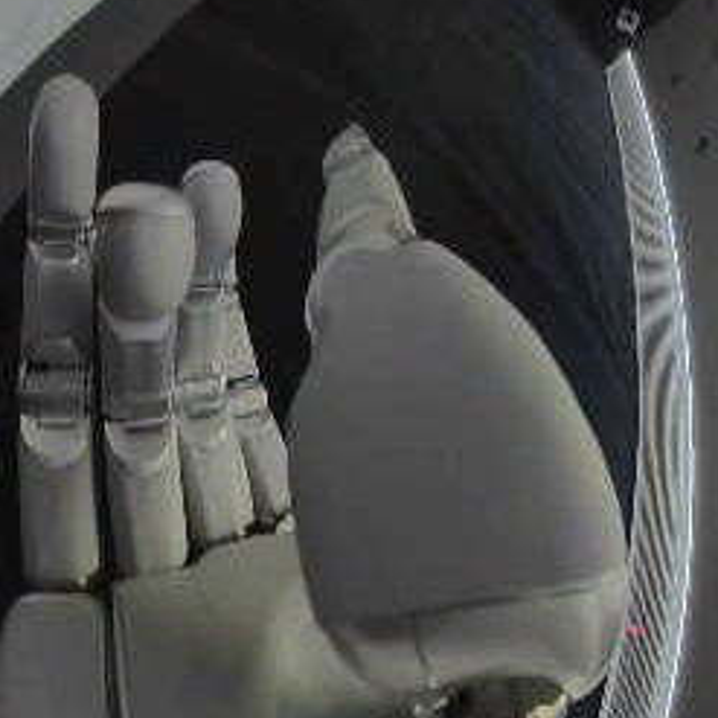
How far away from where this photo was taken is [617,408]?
4.842 feet

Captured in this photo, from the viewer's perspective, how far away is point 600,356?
141.8 cm

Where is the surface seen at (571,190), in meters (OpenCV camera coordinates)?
(0.922, -0.548, 1.487)

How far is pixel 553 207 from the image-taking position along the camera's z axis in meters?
1.346

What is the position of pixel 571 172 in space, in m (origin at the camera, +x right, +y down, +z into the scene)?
(0.955, -0.627, 1.522)

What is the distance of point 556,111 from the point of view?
61.50 inches

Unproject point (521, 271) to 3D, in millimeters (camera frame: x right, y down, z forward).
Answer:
(502, -203, 1138)

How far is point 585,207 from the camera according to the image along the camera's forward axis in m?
1.555

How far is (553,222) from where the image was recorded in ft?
4.361

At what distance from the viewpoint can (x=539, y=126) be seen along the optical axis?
4.601 ft

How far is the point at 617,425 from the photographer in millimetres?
1461

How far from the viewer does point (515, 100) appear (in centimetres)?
131.7
